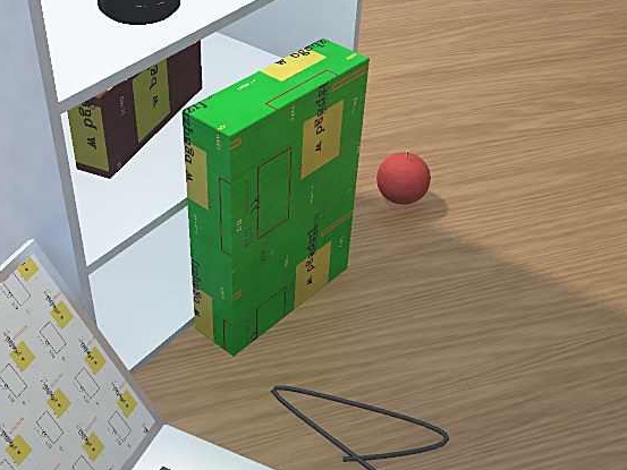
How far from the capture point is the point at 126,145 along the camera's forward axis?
0.798 metres

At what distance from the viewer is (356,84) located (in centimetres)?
79.1

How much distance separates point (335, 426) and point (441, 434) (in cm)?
10.1

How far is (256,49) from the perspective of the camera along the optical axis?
1001 millimetres

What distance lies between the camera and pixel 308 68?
766 mm

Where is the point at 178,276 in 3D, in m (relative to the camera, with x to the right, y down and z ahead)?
(-0.151, 0.047, 0.920)

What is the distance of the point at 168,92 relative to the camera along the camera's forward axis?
850 mm

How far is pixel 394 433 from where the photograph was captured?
0.786m

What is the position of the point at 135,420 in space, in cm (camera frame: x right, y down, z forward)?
(-16.0, 16.7, 73.6)

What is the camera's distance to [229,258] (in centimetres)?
76.3

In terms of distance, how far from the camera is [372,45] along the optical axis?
1.386 metres

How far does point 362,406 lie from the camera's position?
0.804 m

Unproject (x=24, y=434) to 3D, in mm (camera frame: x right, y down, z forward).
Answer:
(-228, 158, 643)
